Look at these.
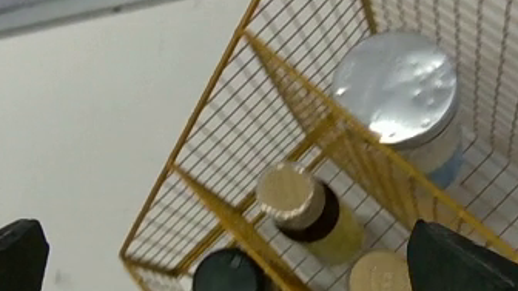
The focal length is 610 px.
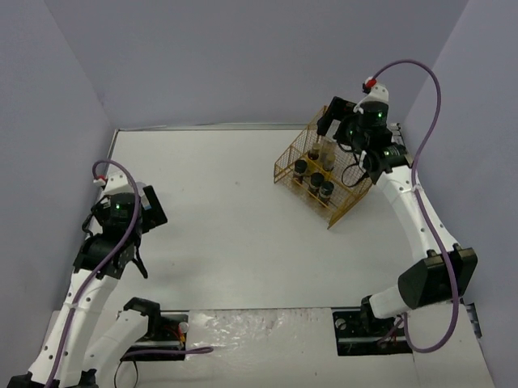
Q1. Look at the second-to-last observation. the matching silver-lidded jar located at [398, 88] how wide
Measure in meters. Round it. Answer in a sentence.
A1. I'd estimate 0.07 metres.

